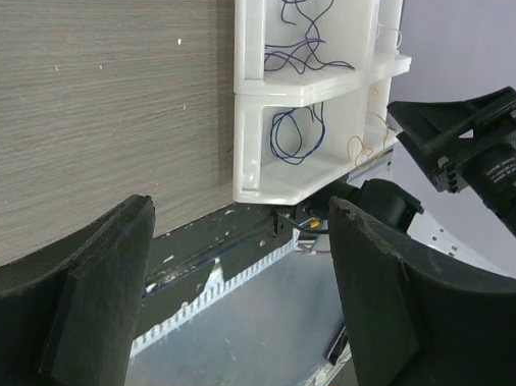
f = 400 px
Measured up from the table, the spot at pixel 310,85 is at 0.077 m.
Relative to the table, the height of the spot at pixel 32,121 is 0.000 m.
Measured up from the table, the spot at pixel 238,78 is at 0.030 m.
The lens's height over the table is 0.295 m.
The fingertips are 0.205 m off the table.
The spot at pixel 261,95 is 0.048 m above the table.
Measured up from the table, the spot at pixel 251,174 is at 0.039 m.
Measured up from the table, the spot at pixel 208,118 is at 0.000 m.
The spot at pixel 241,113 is 0.032 m above the table.
